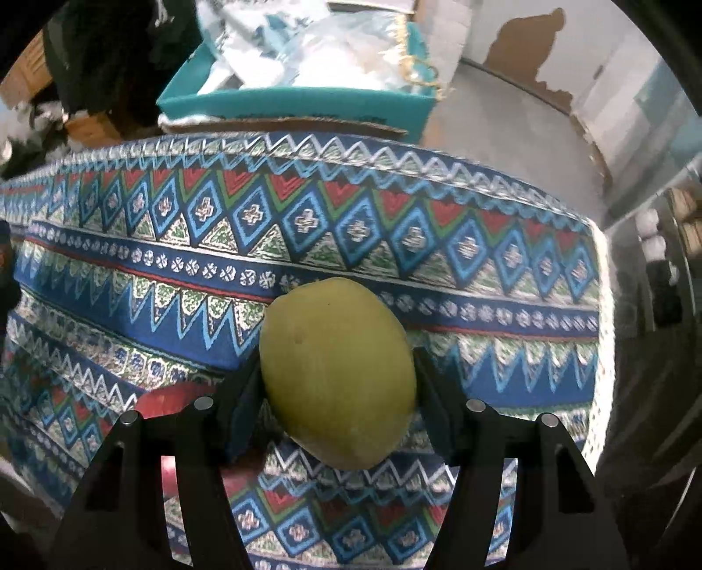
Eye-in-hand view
Question: Length of the straight line joining point (449, 113) and point (479, 360)?
(A) 171.1 cm
(B) 89.4 cm
Answer: B

Question: How far is point (549, 274) from point (309, 138)?
(A) 20.0 cm
(B) 43.0 cm
Answer: A

Question: Give me the depth of point (549, 274).
(A) 8.3 cm
(B) 15.5 cm
(C) 29.0 cm
Answer: B

Question: What depth does the camera see point (479, 360) at?
(A) 30.6 cm
(B) 7.5 cm
(C) 3.7 cm
(D) 15.2 cm
Answer: D

